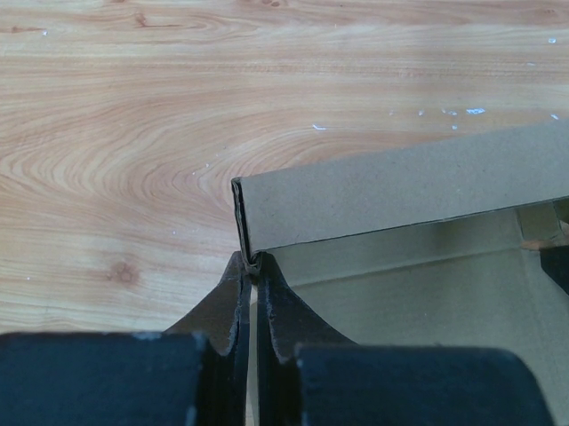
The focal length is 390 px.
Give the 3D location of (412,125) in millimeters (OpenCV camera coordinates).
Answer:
(65, -45, 201)

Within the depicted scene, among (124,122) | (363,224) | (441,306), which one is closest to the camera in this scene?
(363,224)

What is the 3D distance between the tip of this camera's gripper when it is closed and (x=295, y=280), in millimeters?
44

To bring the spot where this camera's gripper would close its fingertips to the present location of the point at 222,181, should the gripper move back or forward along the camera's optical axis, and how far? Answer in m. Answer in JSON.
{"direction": "forward", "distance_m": 0.050}

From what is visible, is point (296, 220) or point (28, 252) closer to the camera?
point (296, 220)

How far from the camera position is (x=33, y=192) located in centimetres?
20.0

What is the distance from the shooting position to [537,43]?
20.5 centimetres

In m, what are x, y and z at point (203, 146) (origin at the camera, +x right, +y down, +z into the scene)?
(-0.043, -0.035, 0.202)

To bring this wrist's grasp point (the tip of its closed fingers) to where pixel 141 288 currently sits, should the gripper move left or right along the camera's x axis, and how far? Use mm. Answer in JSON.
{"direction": "left", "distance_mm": 62}

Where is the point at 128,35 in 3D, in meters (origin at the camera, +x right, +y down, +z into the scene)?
(-0.088, -0.101, 0.211)

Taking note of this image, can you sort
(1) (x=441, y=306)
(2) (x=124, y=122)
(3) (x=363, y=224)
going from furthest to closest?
(2) (x=124, y=122) → (1) (x=441, y=306) → (3) (x=363, y=224)

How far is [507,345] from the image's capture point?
0.595 ft

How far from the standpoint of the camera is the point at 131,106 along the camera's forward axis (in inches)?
8.08

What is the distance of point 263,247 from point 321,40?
14.7 cm

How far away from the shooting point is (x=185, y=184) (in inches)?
7.85

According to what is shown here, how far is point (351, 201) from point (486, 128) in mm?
130

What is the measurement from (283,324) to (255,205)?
3.7 centimetres

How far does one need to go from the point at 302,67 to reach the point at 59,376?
20.1 cm

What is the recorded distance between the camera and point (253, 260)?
0.384 feet

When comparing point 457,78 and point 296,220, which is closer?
point 296,220

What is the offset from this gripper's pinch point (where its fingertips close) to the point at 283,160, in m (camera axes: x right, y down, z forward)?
(0.011, -0.046, 0.051)

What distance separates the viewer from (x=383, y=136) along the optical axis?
0.201m

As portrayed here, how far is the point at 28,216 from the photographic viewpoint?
0.198m

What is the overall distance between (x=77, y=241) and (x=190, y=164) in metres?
0.073

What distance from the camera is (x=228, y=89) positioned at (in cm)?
20.5

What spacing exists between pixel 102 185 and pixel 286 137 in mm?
102

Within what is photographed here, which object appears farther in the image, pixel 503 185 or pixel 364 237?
pixel 364 237
